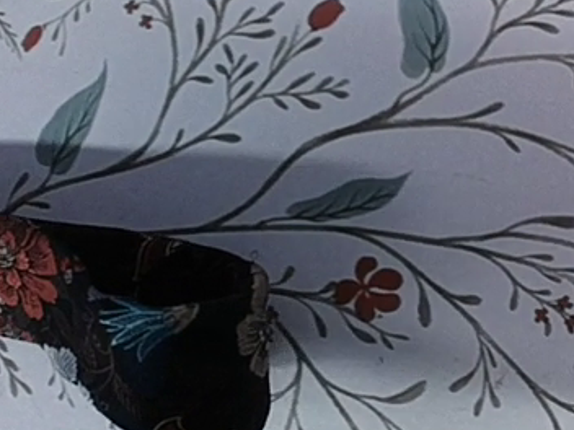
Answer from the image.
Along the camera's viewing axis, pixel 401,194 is thirteen centimetres out.
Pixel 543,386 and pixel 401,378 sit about four centimetres from each other.
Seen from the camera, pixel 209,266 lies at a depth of thirteen centimetres.
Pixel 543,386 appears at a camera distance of thirteen centimetres.
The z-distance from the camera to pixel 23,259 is thirteen centimetres.
